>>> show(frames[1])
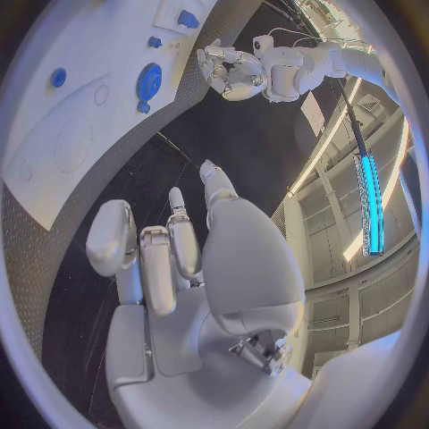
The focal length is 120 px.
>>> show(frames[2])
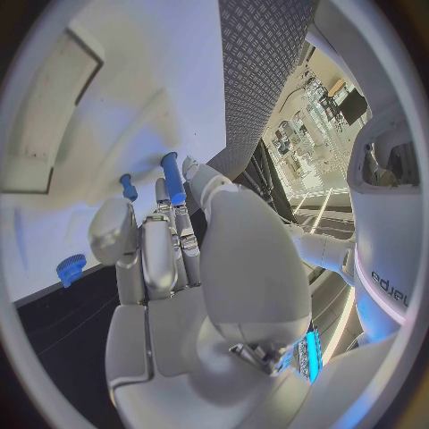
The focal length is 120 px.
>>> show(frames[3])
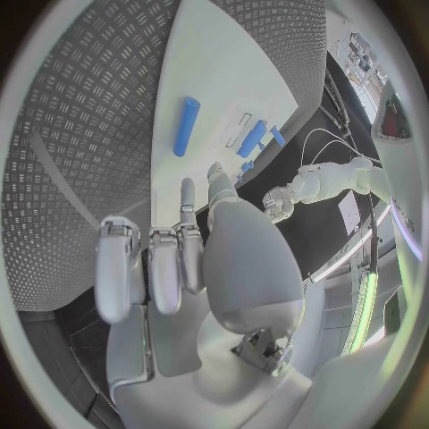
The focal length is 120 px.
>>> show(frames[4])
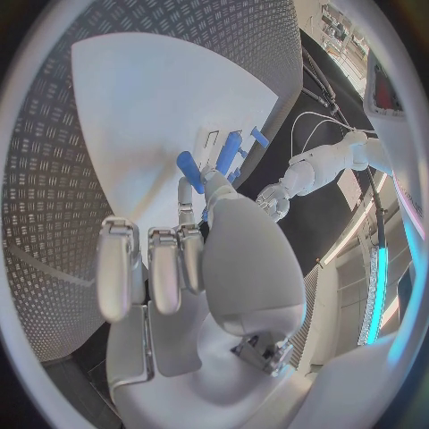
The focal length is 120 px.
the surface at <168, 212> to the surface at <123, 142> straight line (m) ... 0.134
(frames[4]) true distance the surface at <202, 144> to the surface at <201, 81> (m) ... 0.059
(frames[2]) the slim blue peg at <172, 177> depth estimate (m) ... 0.113
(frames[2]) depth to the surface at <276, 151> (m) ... 3.130
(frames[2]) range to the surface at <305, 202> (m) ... 3.732
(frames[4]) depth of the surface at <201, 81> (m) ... 0.084
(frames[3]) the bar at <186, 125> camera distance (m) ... 0.098
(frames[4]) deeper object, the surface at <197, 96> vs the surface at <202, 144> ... surface at <202, 144>
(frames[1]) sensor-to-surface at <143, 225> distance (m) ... 0.664
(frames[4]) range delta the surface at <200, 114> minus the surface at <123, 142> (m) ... 0.042
